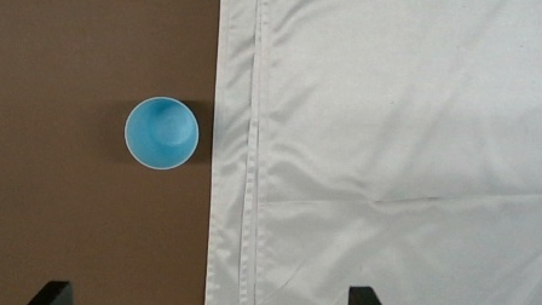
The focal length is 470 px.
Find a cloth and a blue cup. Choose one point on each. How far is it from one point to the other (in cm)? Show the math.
Cloth: at (431, 137), depth ≈ 57.5 cm
Blue cup: at (162, 132), depth ≈ 57.0 cm
Difference across the image ≈ 32.9 cm
Depth difference = 57.5 − 57.0 = 0.5 cm
Total distance = √(difference across the image² + depth difference²) = √(32.9² + 0.5²) = 32.9 cm
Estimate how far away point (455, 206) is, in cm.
58.6
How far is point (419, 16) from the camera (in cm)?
55.7
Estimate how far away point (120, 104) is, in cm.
56.6
